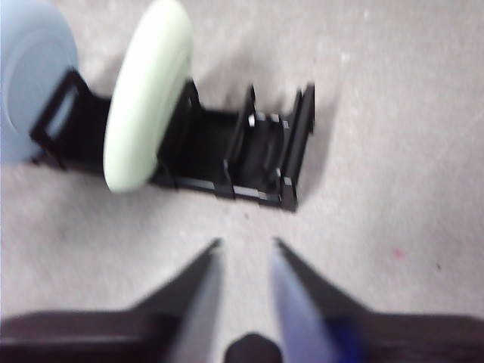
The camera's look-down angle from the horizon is 63°.
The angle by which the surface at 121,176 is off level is 75°.
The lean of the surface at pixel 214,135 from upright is 82°.
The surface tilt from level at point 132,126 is 87°.
